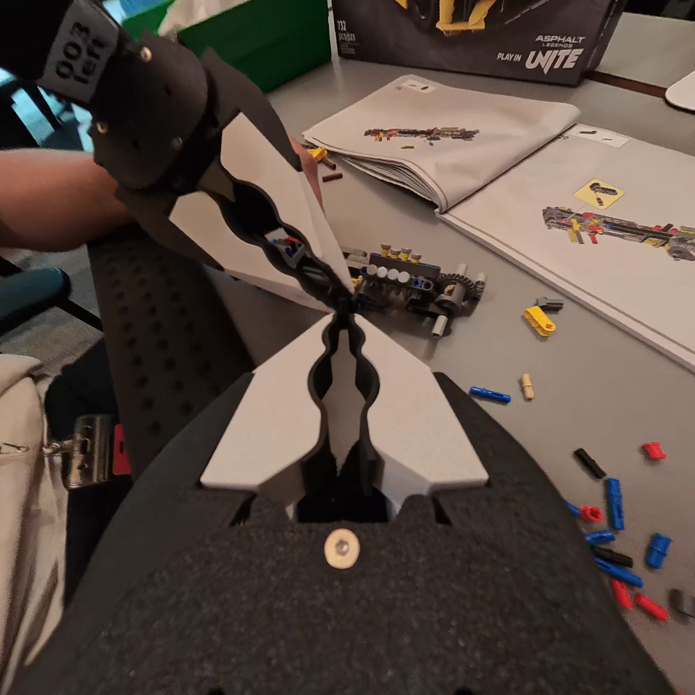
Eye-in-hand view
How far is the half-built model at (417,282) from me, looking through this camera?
20.9 centimeters
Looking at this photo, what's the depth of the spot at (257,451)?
7.1 centimeters
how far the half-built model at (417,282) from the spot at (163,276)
23.4 centimeters
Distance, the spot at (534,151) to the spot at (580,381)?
24.8 centimeters
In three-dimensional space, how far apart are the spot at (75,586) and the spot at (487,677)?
29.9 centimeters
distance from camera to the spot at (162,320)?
24.6 centimeters
